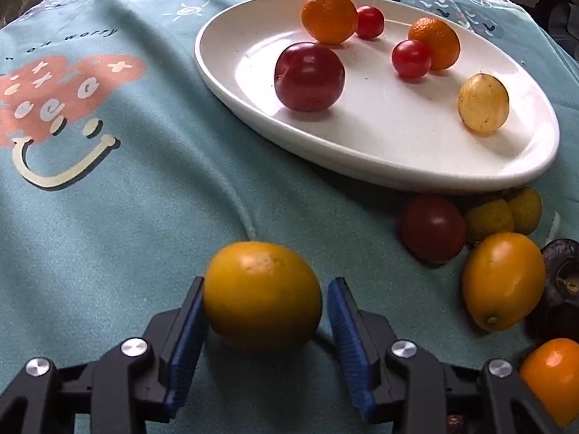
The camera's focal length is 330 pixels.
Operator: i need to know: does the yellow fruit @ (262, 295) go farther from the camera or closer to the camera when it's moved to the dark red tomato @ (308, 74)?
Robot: farther
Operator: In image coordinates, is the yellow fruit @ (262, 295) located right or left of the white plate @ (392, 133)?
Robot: left
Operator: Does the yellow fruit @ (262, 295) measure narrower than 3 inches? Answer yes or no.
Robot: Yes.
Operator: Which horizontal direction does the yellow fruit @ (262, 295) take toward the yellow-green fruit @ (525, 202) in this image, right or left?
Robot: right
